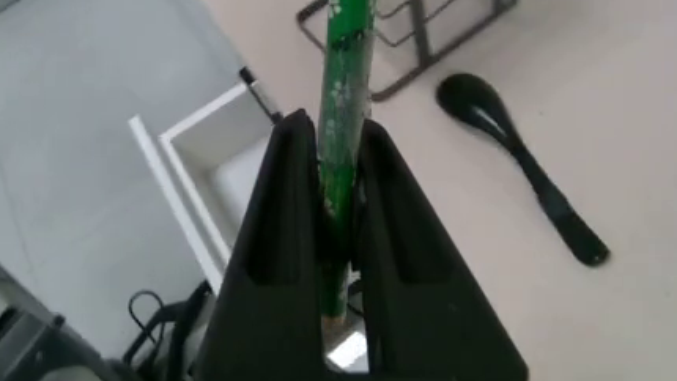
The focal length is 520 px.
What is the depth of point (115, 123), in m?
1.44
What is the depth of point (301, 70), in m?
0.44
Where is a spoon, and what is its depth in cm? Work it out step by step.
Pixel: (525, 159)
Opposite edges: (449, 77), (608, 255)
Size in pixels = √((608 - 449)² + (255 - 77)²) = 239 px
Physical size ≈ 15.8 cm
Distance from the camera = focal length × physical size / size in pixels = 520 × 15.8 / 239 = 34.4 cm
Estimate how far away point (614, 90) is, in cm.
37.7
